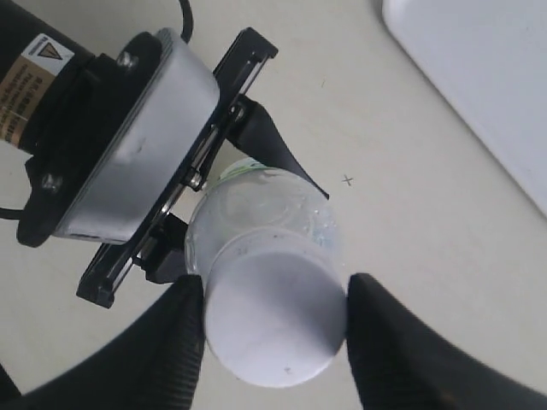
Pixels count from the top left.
Among the white tray at (479, 49) and the white bottle cap at (276, 295), the end effector's fingertips are closer to the white bottle cap.
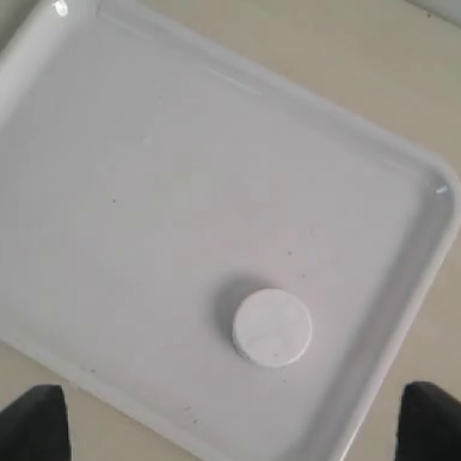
Among the white bottle cap at (271, 323) and the white tray at (128, 179), the end effector's fingertips are closer to the white bottle cap.
